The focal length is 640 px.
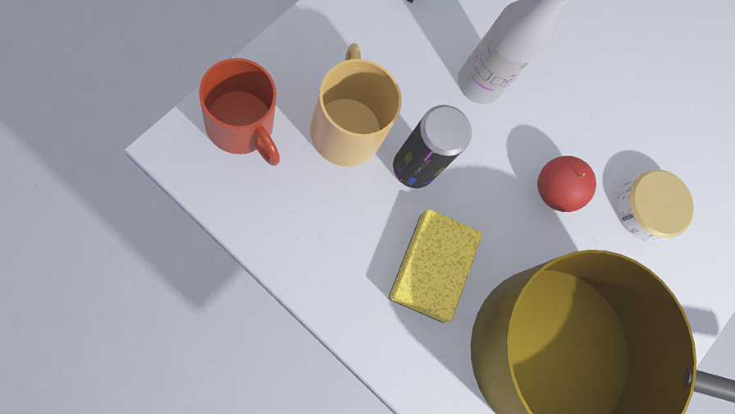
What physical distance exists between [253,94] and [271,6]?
99.9cm

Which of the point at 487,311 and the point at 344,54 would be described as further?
the point at 344,54

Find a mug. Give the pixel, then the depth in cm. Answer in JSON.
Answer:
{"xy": [354, 109], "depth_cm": 75.7}

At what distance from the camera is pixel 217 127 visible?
656 mm

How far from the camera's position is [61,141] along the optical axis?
1.479 metres

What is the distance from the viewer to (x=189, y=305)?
1.446 m

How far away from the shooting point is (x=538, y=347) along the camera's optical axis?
2.396 ft

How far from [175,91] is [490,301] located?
1.106 meters

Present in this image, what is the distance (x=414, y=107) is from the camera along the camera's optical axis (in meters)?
0.776

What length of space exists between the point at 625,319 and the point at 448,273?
0.222 metres

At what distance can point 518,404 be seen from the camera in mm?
614

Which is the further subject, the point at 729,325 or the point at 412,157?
the point at 729,325

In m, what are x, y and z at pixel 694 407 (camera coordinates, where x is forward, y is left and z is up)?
(1.604, -0.819, -0.502)

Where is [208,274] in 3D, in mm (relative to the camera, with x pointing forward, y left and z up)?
(1469, 364, -155)

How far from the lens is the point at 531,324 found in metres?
0.735

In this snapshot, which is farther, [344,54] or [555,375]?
[344,54]

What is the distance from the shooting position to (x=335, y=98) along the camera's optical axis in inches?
29.50

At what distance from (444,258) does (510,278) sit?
80mm

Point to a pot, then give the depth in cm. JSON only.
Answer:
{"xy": [587, 342], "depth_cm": 74.2}

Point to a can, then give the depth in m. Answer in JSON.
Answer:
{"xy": [655, 205], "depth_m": 0.764}
